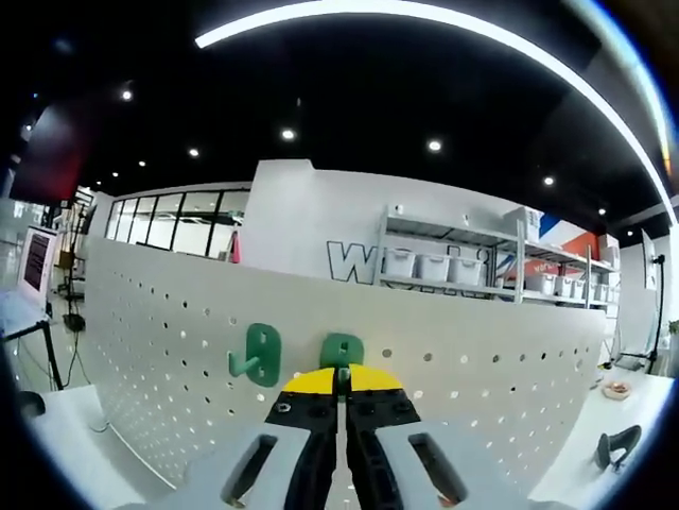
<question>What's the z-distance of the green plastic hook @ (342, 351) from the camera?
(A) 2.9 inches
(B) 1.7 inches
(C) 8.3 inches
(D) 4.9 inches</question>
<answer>D</answer>
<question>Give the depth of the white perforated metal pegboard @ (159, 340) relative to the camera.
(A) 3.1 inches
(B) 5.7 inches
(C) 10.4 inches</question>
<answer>B</answer>
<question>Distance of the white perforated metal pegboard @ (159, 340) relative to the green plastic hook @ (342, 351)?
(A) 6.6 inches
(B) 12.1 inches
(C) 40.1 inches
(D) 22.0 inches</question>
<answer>A</answer>
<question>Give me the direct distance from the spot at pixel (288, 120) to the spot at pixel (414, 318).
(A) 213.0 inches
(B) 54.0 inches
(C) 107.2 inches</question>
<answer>C</answer>
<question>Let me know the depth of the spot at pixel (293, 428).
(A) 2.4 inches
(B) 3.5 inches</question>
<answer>A</answer>
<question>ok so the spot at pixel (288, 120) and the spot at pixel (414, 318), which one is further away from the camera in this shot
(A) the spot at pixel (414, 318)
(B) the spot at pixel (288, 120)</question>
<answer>B</answer>
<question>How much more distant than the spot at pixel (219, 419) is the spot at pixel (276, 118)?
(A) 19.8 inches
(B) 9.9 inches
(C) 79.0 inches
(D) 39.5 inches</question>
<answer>C</answer>
